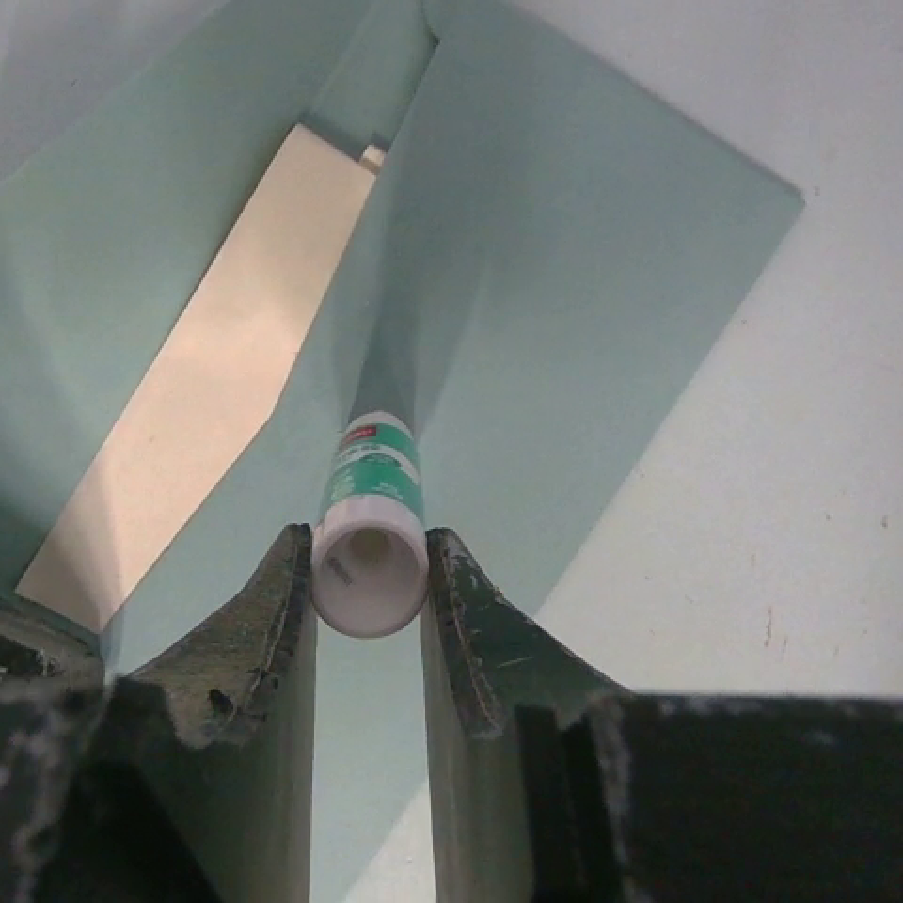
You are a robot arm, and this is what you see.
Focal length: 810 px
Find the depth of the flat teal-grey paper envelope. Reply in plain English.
Close to 187 millimetres.
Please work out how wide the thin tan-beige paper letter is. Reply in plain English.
About 30 millimetres, judging by the image.
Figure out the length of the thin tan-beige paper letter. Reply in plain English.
I make the thin tan-beige paper letter about 128 millimetres.
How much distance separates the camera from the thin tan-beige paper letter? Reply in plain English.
The camera is 193 millimetres from the thin tan-beige paper letter.
